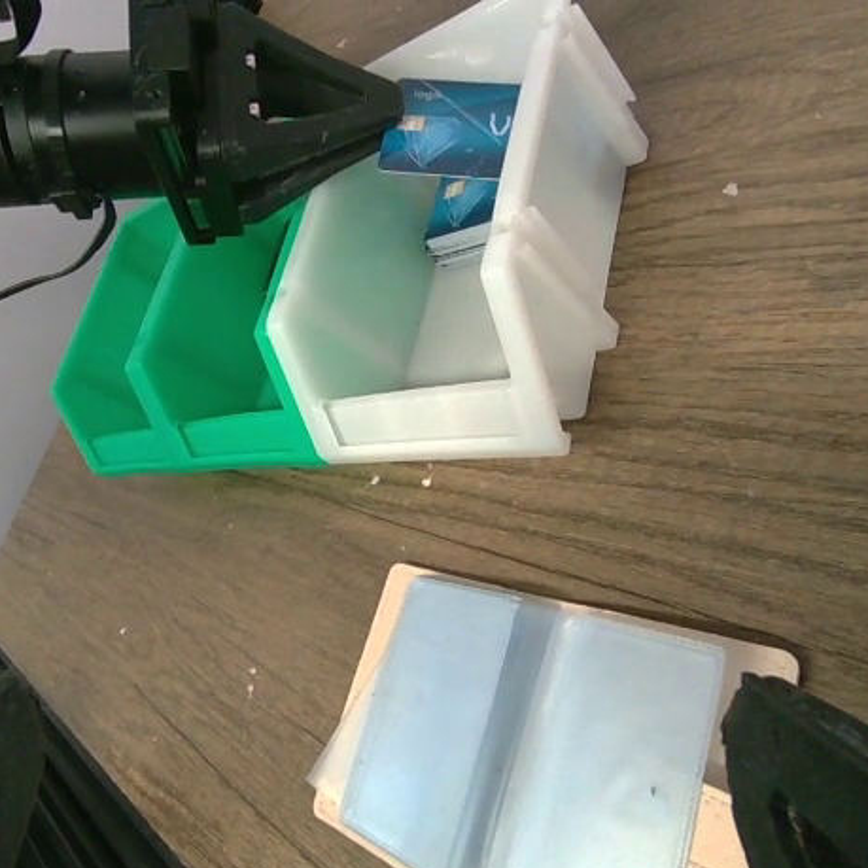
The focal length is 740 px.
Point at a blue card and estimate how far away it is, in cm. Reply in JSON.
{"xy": [452, 133], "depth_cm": 30.6}
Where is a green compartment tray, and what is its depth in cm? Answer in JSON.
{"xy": [171, 382], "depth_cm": 40.4}
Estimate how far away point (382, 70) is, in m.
0.335
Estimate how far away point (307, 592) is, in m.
0.352
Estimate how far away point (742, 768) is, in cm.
9.1
